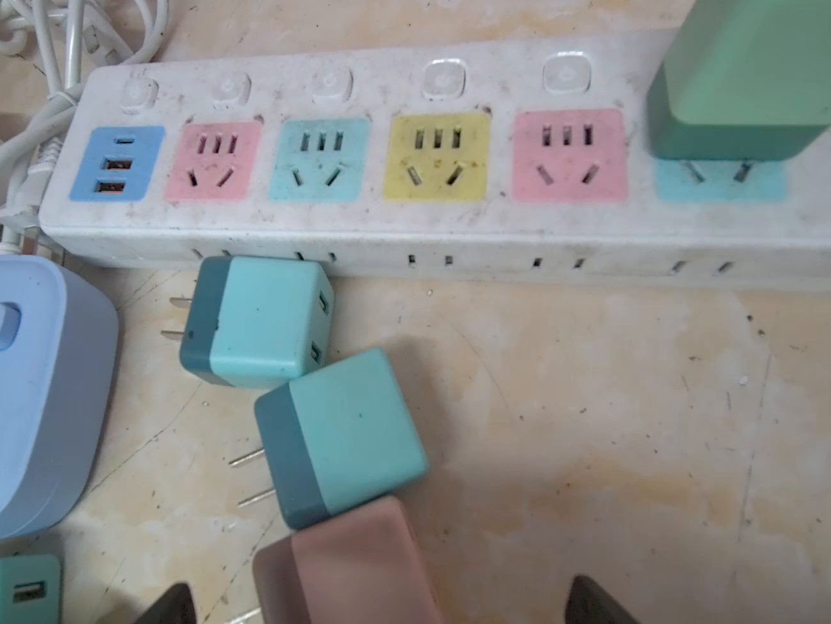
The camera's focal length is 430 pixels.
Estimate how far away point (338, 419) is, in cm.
12.8
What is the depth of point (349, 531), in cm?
12.0
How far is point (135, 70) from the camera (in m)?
0.182
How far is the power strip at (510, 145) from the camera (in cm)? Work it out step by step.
True size: about 8.0 cm
Opposite edges: (507, 279), (514, 42)
Size in the image = sqrt((514 - 507)^2 + (279 - 42)^2) = 237 px
Distance = focal length * true size / size in the image = 430 * 8.0 / 237 = 14.5 cm
